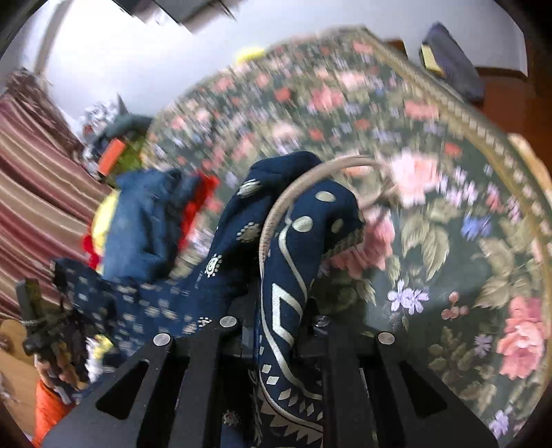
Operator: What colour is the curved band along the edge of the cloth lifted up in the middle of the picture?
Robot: The curved band is beige.
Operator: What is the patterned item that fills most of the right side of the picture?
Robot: It is a floral bedspread.
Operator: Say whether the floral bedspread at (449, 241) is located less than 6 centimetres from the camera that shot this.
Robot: nope
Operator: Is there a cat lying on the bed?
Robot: No, there is no cat on the bed.
